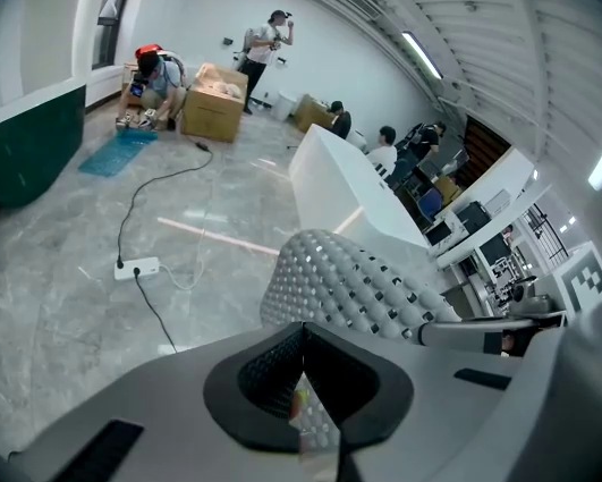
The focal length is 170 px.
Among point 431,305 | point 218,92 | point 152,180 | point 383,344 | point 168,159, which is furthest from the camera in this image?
point 218,92

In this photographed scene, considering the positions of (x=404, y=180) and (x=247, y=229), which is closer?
(x=247, y=229)

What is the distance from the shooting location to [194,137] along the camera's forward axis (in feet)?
4.757

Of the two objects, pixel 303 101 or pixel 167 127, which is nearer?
pixel 167 127

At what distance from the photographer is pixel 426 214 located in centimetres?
266.8

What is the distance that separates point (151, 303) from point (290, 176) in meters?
1.694

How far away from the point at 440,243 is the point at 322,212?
101.86 inches

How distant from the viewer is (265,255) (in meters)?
1.109

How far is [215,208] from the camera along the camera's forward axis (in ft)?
3.685

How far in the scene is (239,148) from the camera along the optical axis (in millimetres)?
1722

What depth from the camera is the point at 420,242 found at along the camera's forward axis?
1086 mm

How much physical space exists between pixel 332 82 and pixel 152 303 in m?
4.628

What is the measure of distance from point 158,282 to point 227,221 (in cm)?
57.4

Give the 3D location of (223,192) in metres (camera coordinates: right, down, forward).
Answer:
(-0.599, -0.378, 1.238)

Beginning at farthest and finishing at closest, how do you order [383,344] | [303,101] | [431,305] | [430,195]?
[303,101]
[430,195]
[431,305]
[383,344]

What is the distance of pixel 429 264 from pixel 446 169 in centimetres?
234.4

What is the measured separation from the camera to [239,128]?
2.008 metres

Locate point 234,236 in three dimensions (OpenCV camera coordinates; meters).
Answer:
(-0.434, -0.029, 1.070)

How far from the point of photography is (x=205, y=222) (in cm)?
101.7

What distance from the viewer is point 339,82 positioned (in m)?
2.920

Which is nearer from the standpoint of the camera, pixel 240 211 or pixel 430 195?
pixel 240 211

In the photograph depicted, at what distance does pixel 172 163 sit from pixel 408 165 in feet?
11.528

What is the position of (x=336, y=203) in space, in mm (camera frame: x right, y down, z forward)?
(224, -239, 1067)
